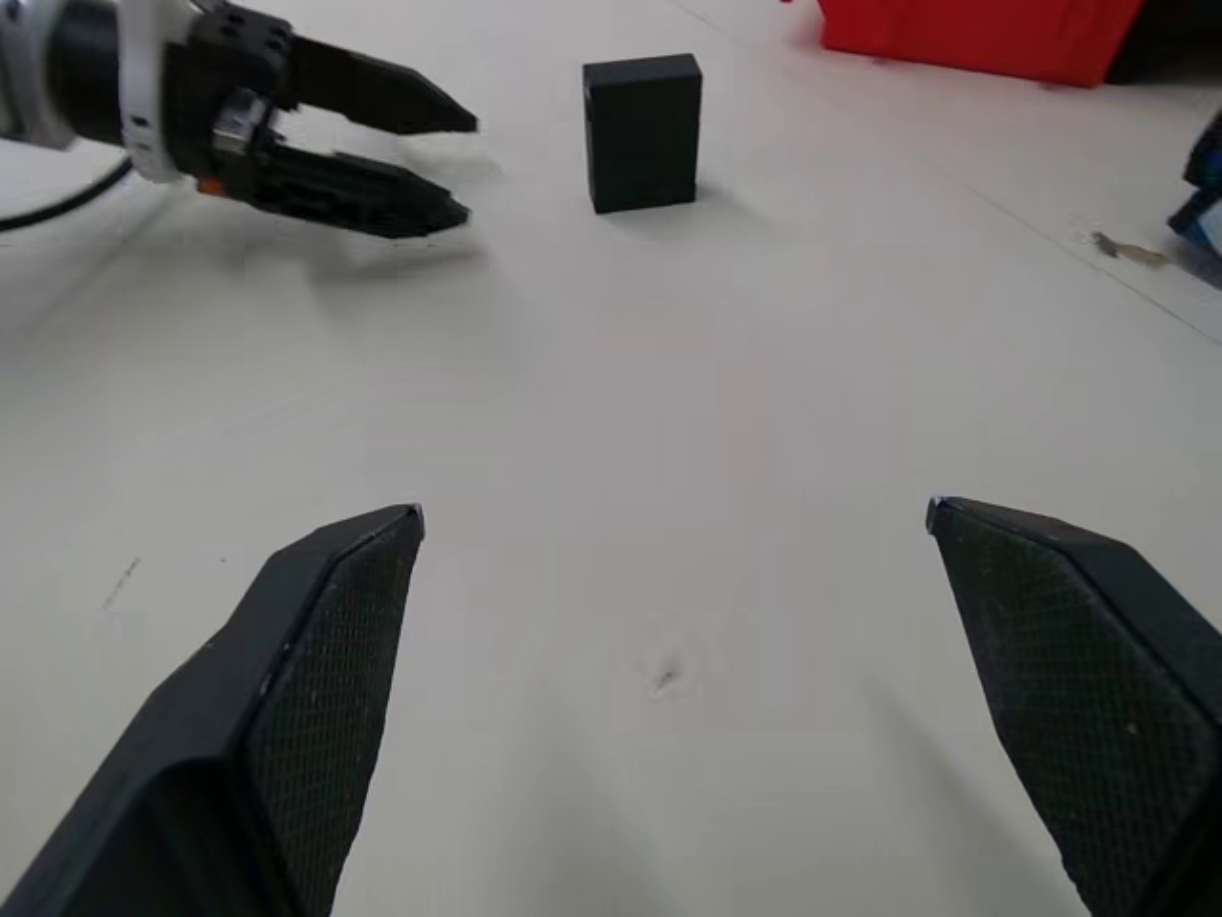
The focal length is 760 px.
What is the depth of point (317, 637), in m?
0.068
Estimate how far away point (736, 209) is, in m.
0.319
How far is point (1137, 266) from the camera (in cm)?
28.7
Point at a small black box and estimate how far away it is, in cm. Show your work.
Location: (642, 104)
Endpoints: (641, 60), (650, 205)
Span in pixels = sqrt((650 - 641)^2 + (205 - 60)^2) = 145 px
Real span ≈ 5.5 cm
Distance from the camera = focal length * real span / span in pixels = 760 * 5.5 / 145 = 28.8 cm
